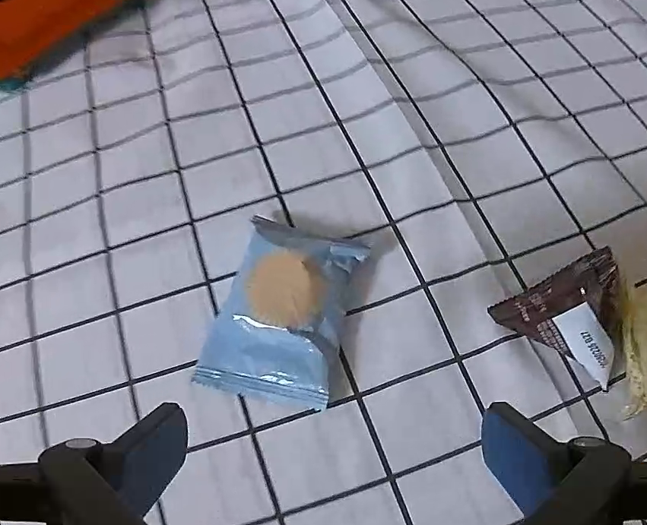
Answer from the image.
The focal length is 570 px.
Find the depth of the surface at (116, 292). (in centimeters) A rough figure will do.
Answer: Depth: 27 centimeters.
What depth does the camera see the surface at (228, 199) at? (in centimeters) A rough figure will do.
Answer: Somewhere near 30 centimeters.
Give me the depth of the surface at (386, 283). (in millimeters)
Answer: 266 millimeters or so.
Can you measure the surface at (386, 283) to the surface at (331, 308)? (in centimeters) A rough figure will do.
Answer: roughly 3 centimeters
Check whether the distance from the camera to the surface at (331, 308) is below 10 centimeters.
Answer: nope
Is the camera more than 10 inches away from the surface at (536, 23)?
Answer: yep
